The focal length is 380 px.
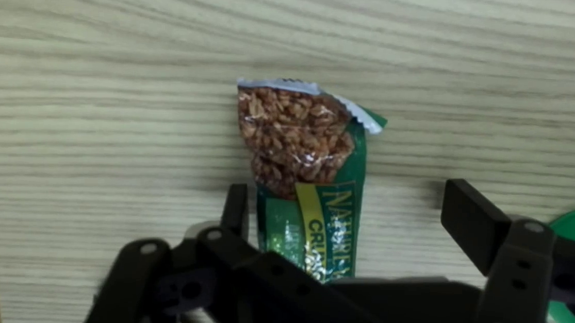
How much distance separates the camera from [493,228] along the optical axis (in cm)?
12.4

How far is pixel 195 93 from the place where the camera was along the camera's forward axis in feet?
0.508

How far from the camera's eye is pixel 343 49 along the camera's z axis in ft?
0.500

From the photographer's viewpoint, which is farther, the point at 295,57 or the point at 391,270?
the point at 391,270

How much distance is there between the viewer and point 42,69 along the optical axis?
0.492 ft

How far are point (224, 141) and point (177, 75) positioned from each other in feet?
0.108

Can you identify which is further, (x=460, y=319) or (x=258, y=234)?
(x=258, y=234)

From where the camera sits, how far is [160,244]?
0.109m

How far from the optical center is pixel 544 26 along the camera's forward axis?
0.153 meters

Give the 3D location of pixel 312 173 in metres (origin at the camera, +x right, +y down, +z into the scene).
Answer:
(0.009, 0.004, 0.141)

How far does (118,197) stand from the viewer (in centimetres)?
16.6

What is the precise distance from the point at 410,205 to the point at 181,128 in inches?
4.21

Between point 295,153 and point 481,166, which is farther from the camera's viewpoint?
point 481,166

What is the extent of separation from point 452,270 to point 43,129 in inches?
7.65

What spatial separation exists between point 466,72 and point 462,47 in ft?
0.034

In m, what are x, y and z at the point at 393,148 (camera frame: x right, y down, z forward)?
(0.046, -0.006, 0.164)

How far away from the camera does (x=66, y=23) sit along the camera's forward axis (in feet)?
0.477
